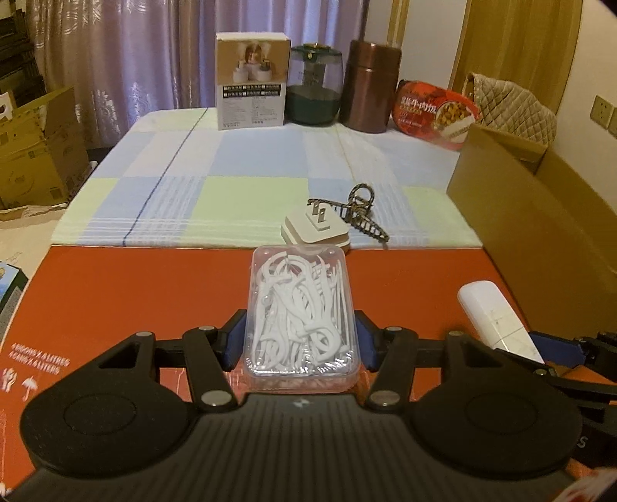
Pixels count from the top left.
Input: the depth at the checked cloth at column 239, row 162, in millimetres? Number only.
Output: 424
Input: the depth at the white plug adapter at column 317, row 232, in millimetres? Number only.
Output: 291
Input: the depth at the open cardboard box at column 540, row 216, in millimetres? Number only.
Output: 231
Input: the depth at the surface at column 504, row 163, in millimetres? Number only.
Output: 280
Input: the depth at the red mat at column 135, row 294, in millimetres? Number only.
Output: 247
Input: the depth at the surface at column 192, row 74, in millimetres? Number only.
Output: 1120
